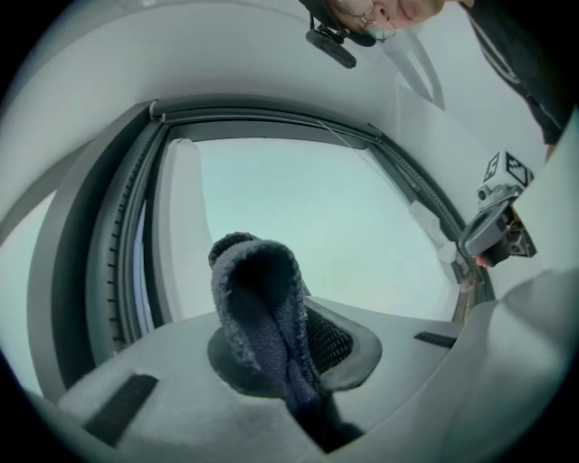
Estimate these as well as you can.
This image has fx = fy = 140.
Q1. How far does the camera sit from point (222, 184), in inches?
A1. Approximately 10.2 inches.

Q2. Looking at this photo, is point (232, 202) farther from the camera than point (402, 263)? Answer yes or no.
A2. No.

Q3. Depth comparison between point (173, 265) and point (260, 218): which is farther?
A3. Point (260, 218).

